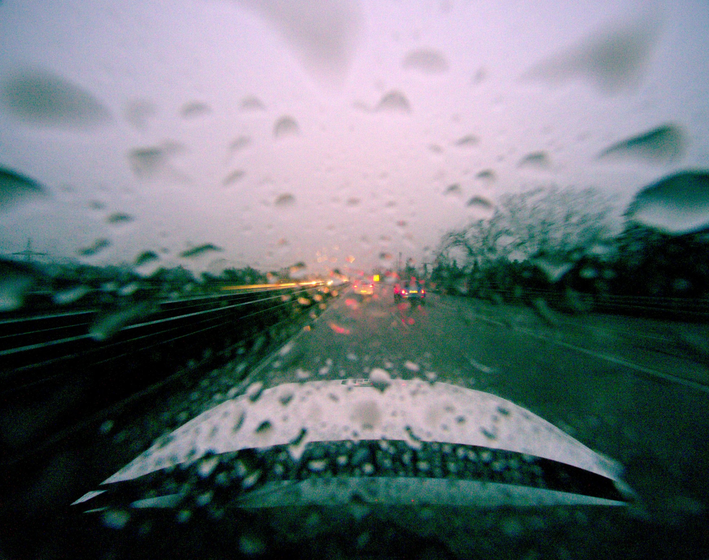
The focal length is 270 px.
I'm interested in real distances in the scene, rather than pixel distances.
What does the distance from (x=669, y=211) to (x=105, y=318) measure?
159 ft

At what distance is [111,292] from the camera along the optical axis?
17148 mm

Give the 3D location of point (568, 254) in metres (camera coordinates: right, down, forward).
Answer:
(15.01, -1.72, 19.07)

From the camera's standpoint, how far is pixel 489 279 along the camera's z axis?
25953mm

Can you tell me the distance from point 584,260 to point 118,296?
1273 inches

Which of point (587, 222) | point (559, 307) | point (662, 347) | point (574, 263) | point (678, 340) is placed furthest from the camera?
point (587, 222)

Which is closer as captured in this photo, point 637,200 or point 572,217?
point 572,217

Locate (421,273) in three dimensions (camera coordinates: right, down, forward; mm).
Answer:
(3587, -303, 15382)

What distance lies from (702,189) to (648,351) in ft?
134

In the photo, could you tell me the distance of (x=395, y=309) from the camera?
50.5 feet

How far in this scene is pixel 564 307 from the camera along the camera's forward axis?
13.8 metres

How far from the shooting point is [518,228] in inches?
1200

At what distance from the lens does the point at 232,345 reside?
5.83m

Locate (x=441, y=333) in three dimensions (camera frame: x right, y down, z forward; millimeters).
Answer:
(2219, 1481, 7181)

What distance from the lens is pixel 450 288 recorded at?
49.8 ft

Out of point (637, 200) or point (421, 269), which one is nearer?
point (421, 269)

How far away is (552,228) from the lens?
24.2m

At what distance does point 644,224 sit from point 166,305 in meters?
45.3

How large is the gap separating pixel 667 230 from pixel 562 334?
1993 cm

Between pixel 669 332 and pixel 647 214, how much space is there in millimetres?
36059

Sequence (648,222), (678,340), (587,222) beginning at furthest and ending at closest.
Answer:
(648,222) > (587,222) > (678,340)

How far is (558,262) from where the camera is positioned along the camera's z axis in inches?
812
